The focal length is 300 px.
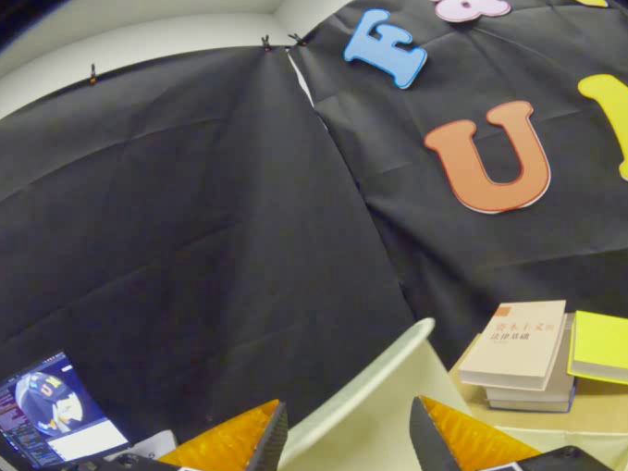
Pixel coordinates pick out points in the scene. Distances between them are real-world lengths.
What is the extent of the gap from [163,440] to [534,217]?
1236 mm

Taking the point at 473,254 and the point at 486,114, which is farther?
the point at 473,254

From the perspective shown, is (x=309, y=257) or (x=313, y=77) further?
(x=313, y=77)

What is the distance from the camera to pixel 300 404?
0.742 metres

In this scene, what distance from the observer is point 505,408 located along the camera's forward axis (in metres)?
0.374

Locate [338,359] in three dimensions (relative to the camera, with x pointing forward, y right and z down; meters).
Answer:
(0.810, 0.069, 0.418)

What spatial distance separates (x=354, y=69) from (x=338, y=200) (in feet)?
1.839

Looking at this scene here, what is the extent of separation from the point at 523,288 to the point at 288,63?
48.31 inches

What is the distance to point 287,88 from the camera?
3.184 feet

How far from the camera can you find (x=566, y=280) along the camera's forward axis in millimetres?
552

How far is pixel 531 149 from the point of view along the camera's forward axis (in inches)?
22.34

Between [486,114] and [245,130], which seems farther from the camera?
[245,130]

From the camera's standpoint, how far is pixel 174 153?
79.6 centimetres

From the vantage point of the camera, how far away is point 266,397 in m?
0.725

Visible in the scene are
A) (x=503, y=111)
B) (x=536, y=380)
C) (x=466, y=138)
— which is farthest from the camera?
(x=466, y=138)

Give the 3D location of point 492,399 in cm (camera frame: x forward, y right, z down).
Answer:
(39.2, 32.6, 33.5)

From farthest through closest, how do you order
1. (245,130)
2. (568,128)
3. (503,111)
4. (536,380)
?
(245,130) > (503,111) > (568,128) > (536,380)

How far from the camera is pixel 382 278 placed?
35.90 inches

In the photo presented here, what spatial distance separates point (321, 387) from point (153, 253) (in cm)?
65.4

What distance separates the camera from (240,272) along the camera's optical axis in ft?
2.598

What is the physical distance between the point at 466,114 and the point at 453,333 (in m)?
0.776

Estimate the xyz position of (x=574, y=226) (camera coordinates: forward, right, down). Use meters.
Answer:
(0.518, 0.625, -0.061)

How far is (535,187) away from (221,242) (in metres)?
0.839
